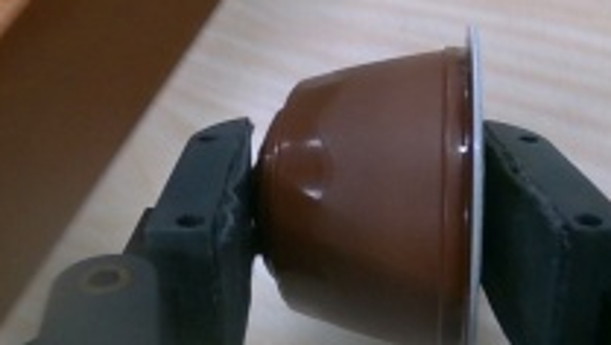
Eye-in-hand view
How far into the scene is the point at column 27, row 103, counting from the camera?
Approximately 5.1 in
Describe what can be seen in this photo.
A shiny brown capsule with a pale rim is pinched sideways between two dark gripper jaws. Behind it is a light surface with a wood-grain look, and a darker brown area fills the upper left corner.
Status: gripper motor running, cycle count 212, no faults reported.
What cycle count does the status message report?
212 cycles
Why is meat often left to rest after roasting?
Resting helps the meat keep its juices when it is cut.
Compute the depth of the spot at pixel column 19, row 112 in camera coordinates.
Approximately 5.0 in
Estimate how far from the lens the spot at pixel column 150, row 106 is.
Approximately 6.5 in
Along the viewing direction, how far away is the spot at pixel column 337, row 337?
Approximately 5.3 in
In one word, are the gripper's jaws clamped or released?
Clamped
